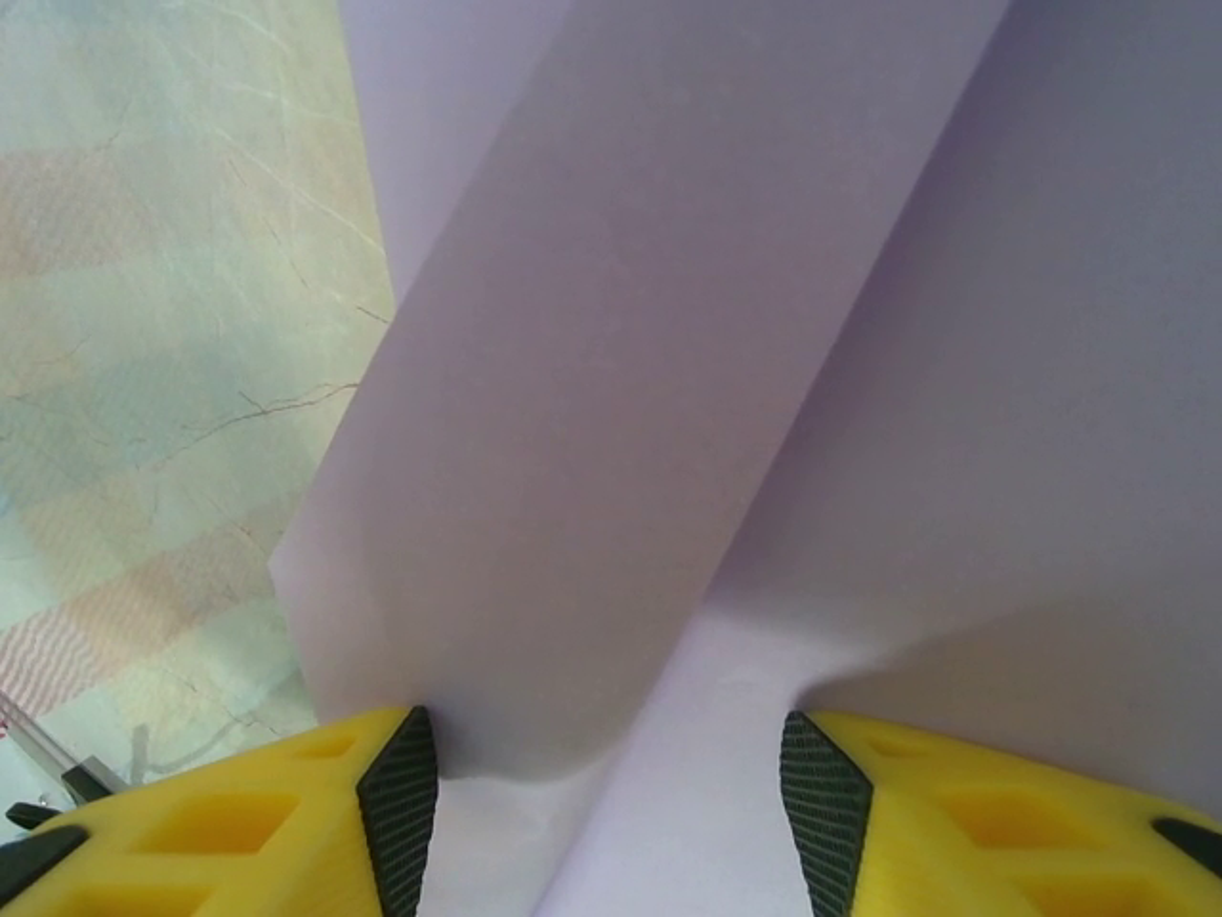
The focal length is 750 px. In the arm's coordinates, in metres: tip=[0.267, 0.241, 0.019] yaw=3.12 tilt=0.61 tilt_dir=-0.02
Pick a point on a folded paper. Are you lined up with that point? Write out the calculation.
Folded paper: pixel (669, 383)
Going straight down, the gripper lands at: (648, 704)
Gap right in the image ≈ 0.002 m
Gap up in the image ≈ 0.045 m
Image right, in the arm's axes = (cos(yaw), sin(yaw)) = (cos(3.12), sin(3.12)) = (-1.000, 0.022)
Image up, in the arm's axes = (-sin(yaw), cos(yaw)) = (-0.022, -1.000)
Move = gap right × image right + gap up × image up = 0.002 × (-1.000, 0.022) + 0.045 × (-0.022, -1.000) = (-0.003, -0.045) m
Goal = tip + move = (0.267, 0.241) + (-0.003, -0.045) = (0.264, 0.196) m
Distance to move = √((-0.003)² + (-0.045)²) = 0.045 m
Lined up (within 0.02 m)? 0.045 ≥ 0.02, so no
